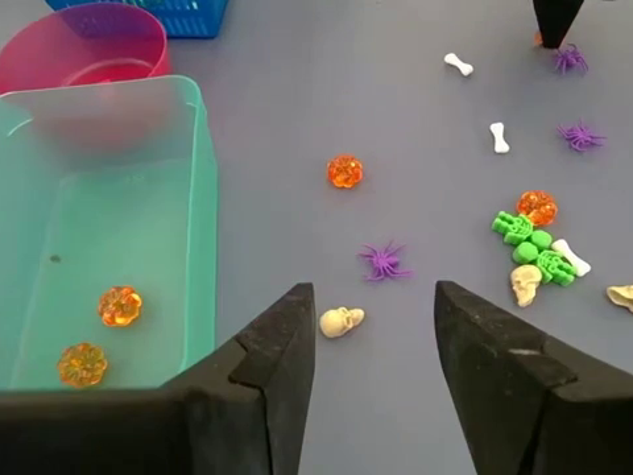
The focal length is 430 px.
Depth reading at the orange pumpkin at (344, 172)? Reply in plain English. Around 28.9 centimeters.
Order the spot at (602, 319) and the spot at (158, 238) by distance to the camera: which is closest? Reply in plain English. I'd say the spot at (602, 319).
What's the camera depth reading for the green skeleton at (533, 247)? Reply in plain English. I'd estimate 24.8 centimeters.
